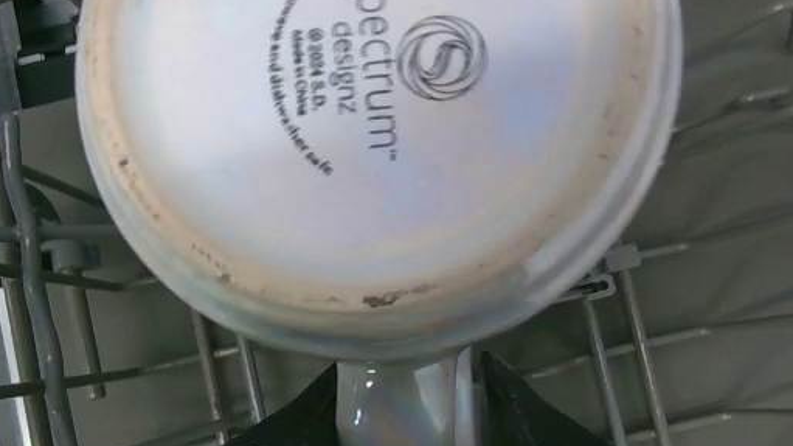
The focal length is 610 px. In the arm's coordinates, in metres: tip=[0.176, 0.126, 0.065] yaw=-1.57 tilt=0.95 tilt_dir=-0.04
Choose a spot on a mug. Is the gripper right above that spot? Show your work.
Mug: at (371, 134)
Spot straight below the gripper: (419, 368)
Gap right in the picture ≈ -0.009 m
Gap up in the picture ≈ 0.038 m
Picture right, in the arm's axes = (cos(yaw), sin(yaw)) = (cos(-1.57), sin(-1.57)) = (0.001, -1.000)
Picture up, in the arm's axes = (-sin(yaw), cos(yaw)) = (1.000, 0.001)
Move = gap right * picture right + gap up * picture up = -0.009 * (0.001, -1.000) + 0.038 * (1.000, 0.001) = (0.038, 0.009) m
Target = tip + move = (0.176, 0.126) + (0.038, 0.009) = (0.214, 0.135) m
Length of the move = sqrt(0.038^2 + 0.009^2) = 0.039 m
Lined up (within 0.02 m)? 0.039 >= 0.02, so no
